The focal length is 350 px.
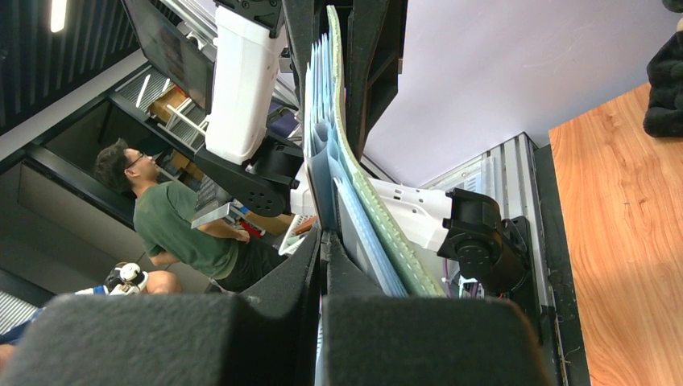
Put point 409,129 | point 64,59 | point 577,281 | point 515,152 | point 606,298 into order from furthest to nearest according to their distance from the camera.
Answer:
point 64,59, point 409,129, point 515,152, point 577,281, point 606,298

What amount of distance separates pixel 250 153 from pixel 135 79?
15.237 feet

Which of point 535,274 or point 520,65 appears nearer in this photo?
point 535,274

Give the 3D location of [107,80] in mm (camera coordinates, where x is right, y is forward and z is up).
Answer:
(-2644, 3933, 1264)

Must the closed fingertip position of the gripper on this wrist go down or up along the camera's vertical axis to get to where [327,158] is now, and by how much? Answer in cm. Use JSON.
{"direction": "up", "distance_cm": 3.0}

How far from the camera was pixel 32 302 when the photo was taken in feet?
10.377

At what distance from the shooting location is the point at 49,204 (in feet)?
11.894

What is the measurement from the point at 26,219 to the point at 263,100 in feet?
15.214

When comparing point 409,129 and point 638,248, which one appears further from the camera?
point 409,129

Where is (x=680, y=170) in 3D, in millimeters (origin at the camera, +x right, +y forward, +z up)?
(392, 393, 24)

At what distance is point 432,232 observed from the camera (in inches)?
15.97

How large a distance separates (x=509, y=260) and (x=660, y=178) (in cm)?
19.7

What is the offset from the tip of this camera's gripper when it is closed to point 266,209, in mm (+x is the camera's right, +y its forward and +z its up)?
(-85, 286, -4)

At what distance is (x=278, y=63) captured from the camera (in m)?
0.322

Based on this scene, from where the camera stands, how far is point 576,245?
433 millimetres

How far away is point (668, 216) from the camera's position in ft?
1.223

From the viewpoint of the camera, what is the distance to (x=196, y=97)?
78.2cm

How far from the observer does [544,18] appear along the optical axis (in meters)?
0.513

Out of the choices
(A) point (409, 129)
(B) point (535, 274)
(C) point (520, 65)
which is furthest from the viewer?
(A) point (409, 129)

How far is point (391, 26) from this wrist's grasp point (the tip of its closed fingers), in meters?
0.122

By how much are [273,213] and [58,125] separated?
420.8cm

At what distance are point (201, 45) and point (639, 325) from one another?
0.785 metres

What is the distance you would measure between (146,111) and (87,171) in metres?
0.940

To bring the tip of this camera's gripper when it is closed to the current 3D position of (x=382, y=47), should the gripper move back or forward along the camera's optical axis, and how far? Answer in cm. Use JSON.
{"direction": "forward", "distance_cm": 4.6}

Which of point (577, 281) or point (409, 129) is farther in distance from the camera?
point (409, 129)

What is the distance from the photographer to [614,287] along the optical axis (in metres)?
0.370

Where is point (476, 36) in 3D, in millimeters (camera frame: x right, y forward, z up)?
(224, 558, 250)
